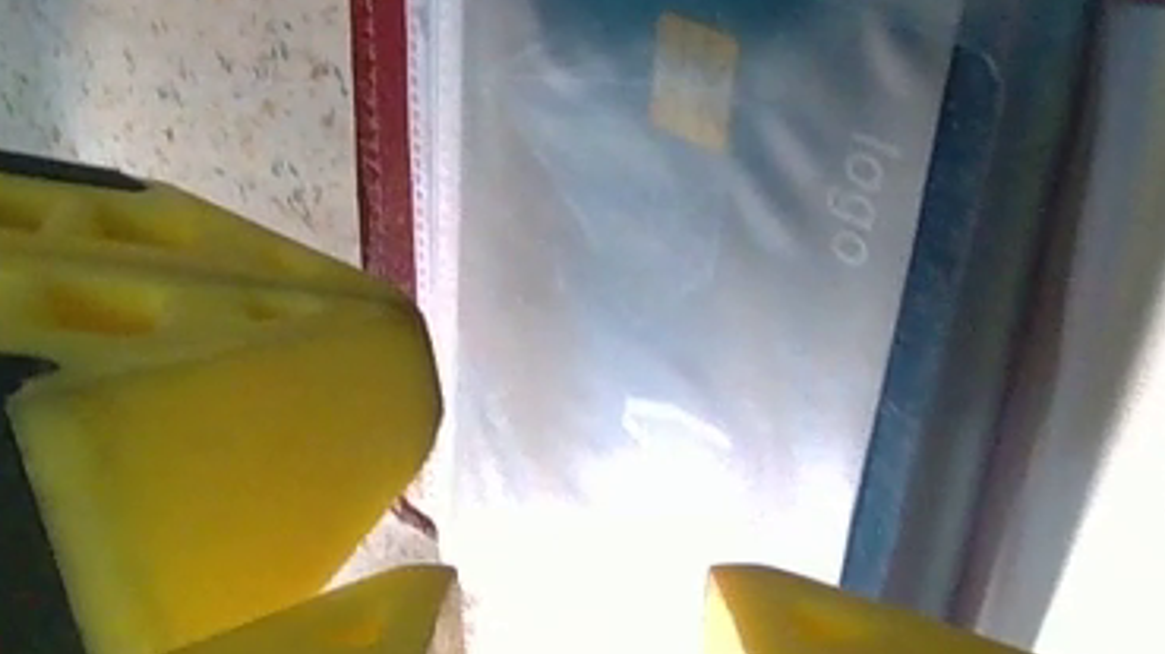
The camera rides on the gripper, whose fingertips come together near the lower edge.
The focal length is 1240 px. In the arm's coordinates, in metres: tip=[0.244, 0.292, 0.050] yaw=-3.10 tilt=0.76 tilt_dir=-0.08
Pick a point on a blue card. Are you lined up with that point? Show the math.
Blue card: pixel (718, 222)
Spot straight below the gripper: (792, 463)
Error right in the picture ≈ -0.008 m
Error up in the picture ≈ 0.022 m
Picture right, in the arm's axes = (cos(yaw), sin(yaw)) = (cos(-3.10), sin(-3.10)) = (-0.999, -0.042)
Picture up, in the arm's axes = (-sin(yaw), cos(yaw)) = (0.042, -0.999)
Move = error right · picture right + error up · picture up = -0.008 · (-0.999, -0.042) + 0.022 · (0.042, -0.999) = (0.009, -0.022) m
Target = tip + move = (0.244, 0.292) + (0.009, -0.022) = (0.253, 0.270) m
Distance to move = √(0.009² + (-0.022)²) = 0.024 m
Lined up (within 0.02 m)? 0.024 ≥ 0.02, so no
